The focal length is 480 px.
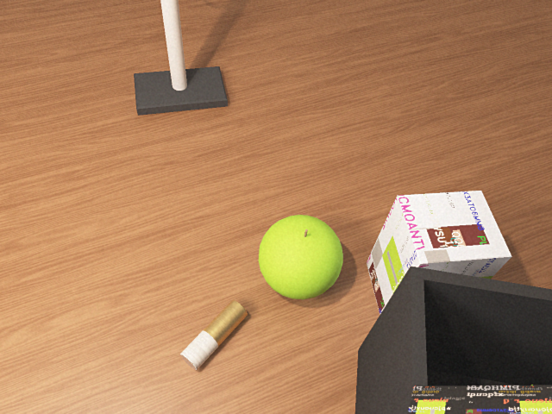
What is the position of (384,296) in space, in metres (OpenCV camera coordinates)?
(0.106, 0.088, 0.469)

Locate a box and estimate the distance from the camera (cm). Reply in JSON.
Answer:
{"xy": [436, 240], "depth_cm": 39.5}

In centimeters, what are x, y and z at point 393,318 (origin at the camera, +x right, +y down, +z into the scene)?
(8.5, 8.1, 34.7)

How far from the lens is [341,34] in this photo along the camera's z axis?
0.758 m

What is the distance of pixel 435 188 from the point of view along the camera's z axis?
58.8cm

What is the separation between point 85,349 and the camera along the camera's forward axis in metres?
0.445

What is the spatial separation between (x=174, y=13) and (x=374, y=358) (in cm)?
42.6

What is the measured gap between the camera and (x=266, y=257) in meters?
0.450

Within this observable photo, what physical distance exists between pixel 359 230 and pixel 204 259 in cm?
17.6

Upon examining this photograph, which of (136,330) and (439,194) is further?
(136,330)

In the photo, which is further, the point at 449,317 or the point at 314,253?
the point at 314,253

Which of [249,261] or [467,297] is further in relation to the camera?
[249,261]

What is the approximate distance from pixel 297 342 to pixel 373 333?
0.086m

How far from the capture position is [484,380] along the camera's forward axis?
45.1 centimetres

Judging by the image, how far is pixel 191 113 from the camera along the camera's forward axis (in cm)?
63.4

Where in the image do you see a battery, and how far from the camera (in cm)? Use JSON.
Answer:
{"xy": [214, 335], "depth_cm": 44.1}

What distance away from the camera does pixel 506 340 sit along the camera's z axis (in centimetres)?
37.6

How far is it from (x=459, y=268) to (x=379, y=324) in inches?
3.23

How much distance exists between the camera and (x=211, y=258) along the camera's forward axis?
1.674 feet
